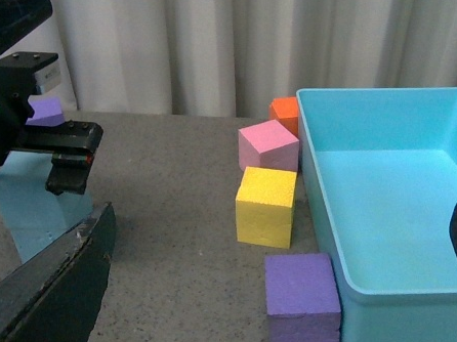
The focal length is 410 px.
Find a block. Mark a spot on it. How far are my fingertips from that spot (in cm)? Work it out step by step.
Where the fingertips would meet: pixel (273, 213), depth: about 10.0 cm
Block: pixel (303, 306), depth: about 32.3 cm
Forward = object depth - fingertip depth = 32.3 - 10.0 = 22.3 cm
Right of the fingertips: about 4.2 cm
Down from the fingertips: about 12.5 cm
Distance = sqrt(forward^2 + right^2 + down^2) = sqrt(22.3^2 + 4.2^2 + 12.5^2) = 25.9 cm
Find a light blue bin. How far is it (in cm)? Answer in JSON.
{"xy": [391, 157], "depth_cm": 59.7}
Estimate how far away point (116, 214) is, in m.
0.496
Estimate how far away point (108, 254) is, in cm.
9.5
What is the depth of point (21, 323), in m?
0.064
